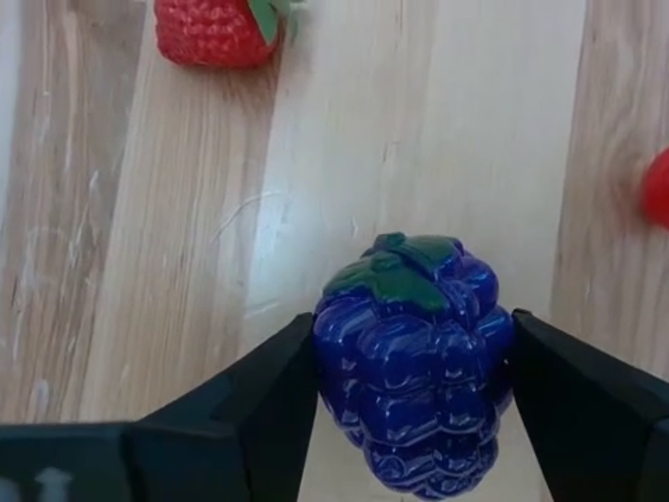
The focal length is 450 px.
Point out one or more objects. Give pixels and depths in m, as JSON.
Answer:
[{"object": "strawberry", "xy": [216, 29], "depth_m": 0.116}]

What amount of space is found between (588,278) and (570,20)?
7.6cm

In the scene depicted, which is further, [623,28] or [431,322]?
[623,28]

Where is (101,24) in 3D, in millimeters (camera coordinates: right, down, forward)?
(-71, -70, 144)

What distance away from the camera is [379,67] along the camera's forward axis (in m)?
0.13

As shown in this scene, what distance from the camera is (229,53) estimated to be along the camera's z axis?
0.395 ft

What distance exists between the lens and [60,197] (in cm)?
14.3

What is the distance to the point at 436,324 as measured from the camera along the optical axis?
8.6cm

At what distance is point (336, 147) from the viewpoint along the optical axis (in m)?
0.13

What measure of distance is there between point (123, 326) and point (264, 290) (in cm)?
4.4

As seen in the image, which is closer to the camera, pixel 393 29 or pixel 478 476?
pixel 478 476

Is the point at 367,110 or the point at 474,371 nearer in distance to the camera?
the point at 474,371

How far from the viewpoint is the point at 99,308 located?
140 mm

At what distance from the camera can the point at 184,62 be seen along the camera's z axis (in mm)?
130

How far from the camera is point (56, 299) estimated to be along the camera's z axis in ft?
0.46

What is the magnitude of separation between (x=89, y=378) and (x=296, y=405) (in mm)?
87

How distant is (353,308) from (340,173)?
5.4 centimetres

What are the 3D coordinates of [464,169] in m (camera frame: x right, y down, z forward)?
(0.038, -0.024, 0.130)
